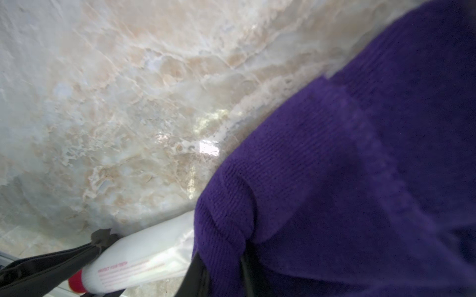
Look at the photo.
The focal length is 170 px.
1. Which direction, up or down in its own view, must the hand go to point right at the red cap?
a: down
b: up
a
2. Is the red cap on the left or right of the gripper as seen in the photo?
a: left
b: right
a
